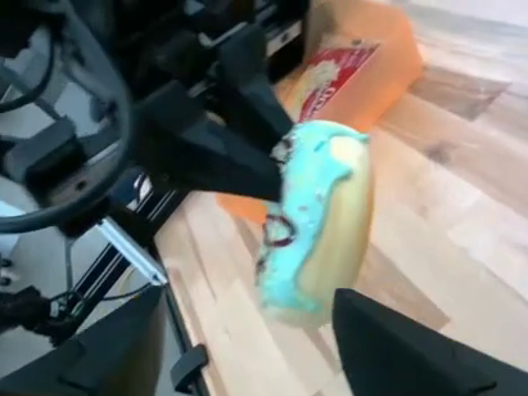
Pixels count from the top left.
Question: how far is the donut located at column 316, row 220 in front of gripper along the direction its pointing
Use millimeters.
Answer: 29

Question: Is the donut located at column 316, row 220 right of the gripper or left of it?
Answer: right

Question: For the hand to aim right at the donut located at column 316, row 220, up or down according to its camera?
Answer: up

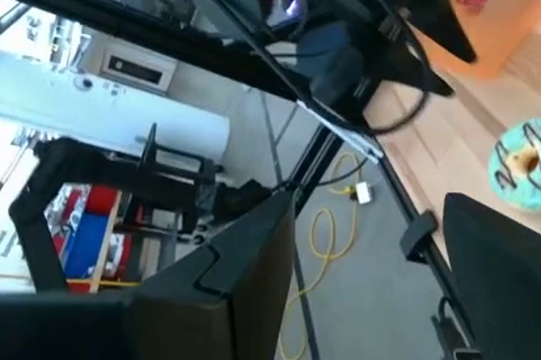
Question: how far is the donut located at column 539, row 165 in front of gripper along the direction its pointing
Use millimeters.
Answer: 222

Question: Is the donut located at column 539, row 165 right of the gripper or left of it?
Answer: right

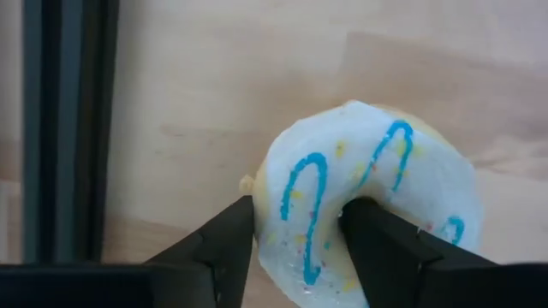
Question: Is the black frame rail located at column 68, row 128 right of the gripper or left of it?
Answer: left

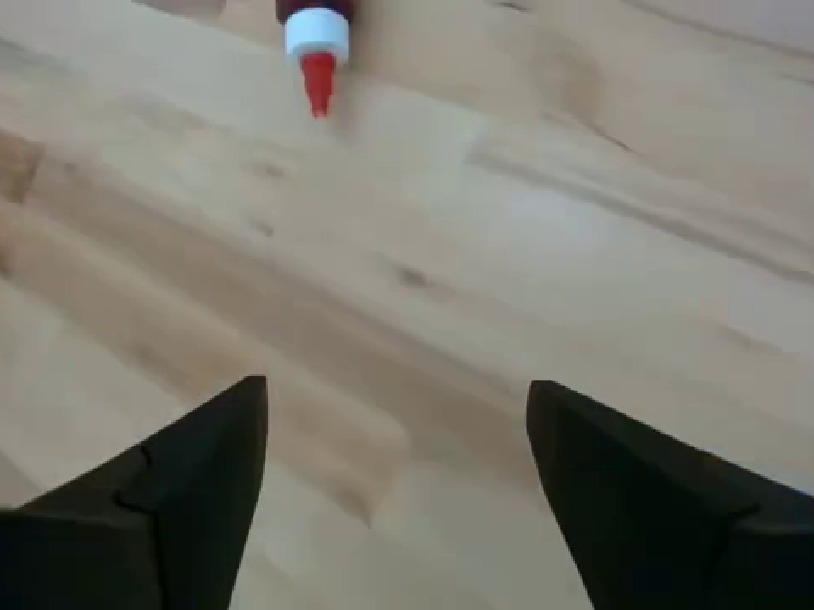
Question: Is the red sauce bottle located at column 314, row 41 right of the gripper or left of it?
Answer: left

